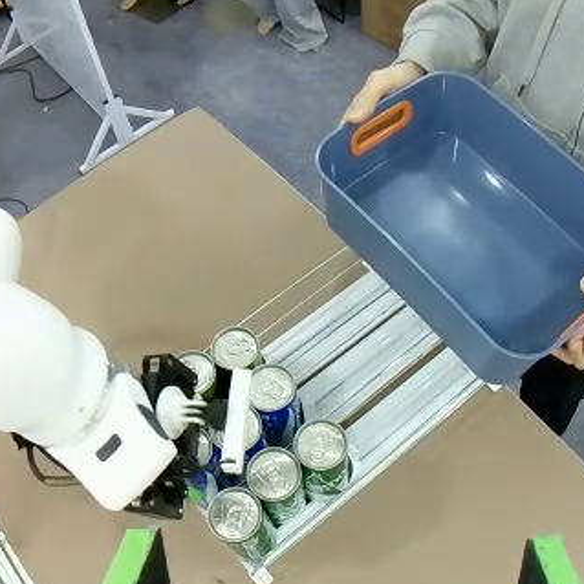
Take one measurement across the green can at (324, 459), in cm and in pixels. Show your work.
Physical size ≈ 4.3 cm
Edge pixels: (302, 467), (346, 453)
Size in pixels = √((346 − 302)² + (467 − 453)²) = 46 px
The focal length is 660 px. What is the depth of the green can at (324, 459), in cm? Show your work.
Depth = focal length × physical size / size in pixels = 660 × 4.3 / 46 = 61.7 cm
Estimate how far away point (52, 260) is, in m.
0.896
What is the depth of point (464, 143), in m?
0.678
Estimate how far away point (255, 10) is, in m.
2.294
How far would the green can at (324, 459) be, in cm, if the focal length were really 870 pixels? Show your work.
Depth = focal length × physical size / size in pixels = 870 × 4.3 / 46 = 81.3 cm
